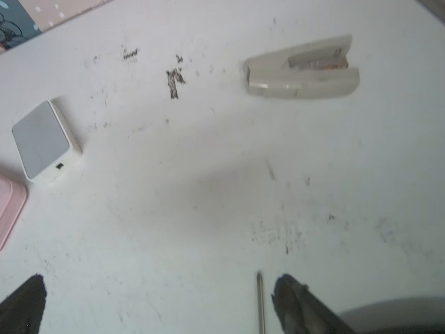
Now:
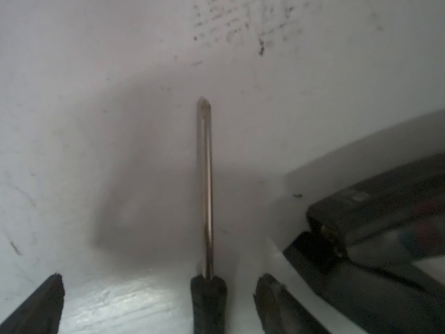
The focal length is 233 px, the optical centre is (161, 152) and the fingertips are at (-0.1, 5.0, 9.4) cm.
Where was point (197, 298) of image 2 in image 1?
out of view
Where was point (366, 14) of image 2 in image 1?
[338, 242]
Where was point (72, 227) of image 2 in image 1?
out of view
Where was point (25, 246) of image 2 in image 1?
out of view
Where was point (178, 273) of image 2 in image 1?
out of view
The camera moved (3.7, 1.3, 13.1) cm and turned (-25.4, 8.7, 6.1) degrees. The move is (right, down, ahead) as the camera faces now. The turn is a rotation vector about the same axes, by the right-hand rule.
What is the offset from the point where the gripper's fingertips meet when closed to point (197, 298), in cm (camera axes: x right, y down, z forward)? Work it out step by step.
In image 1: out of view, so can't triangulate
Depth ≈ 9.9 cm
Right of the camera ≈ 1.5 cm
Down from the camera ≈ 5.8 cm
From the fingertips = (right, down, depth) − fingertips = (1.5, 5.8, 9.9) − (-0.1, 5.0, 9.4) = (1.6, 0.8, 0.5) cm
Between the fingers? yes
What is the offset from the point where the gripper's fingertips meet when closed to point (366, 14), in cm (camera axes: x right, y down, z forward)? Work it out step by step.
In image 1: (338, 242)
Lens distortion: small, but non-square pixels can throw off triangulation
Depth ≈ 9.3 cm
Right of the camera ≈ 8.2 cm
Down from the camera ≈ -5.2 cm
From the fingertips = (right, down, depth) − fingertips = (8.2, -5.2, 9.3) − (-0.1, 5.0, 9.4) = (8.3, -10.2, -0.1) cm
Between the fingers? no
